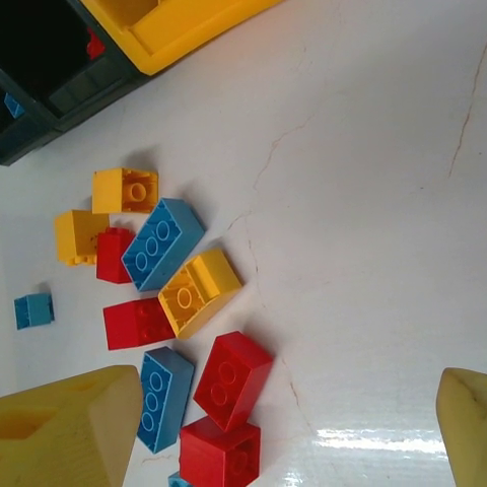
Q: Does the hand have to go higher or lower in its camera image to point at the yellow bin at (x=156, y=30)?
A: As shown by the wrist cam, the gripper reaches the yellow bin at (x=156, y=30) in aim by moving up.
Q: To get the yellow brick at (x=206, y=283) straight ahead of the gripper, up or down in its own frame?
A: For pointing at the yellow brick at (x=206, y=283), the required vertical shift in the gripper's frame is down.
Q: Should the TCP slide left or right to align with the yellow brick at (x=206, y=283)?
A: Relative to the gripper, the yellow brick at (x=206, y=283) is on the left.
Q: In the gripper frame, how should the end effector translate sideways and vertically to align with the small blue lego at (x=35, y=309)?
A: The in-plane displacement from the gripper axis to the small blue lego at (x=35, y=309) amounts to 248 mm left and 160 mm down.
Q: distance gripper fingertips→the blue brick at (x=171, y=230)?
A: Measured from the fingertips, the blue brick at (x=171, y=230) is 188 mm away.
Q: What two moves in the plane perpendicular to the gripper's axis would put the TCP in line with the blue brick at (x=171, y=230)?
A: In gripper coordinates, pointing the fingers straight at the blue brick at (x=171, y=230) calls for a shift of 76 mm left and 38 mm down.
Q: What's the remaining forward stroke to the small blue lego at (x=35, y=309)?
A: The along-axis distance from the fingertips to the small blue lego at (x=35, y=309) works out to 245 mm.
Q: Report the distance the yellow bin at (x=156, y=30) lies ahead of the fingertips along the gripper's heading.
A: For the fingertips to be even with the yellow bin at (x=156, y=30), the arm must advance 200 mm.
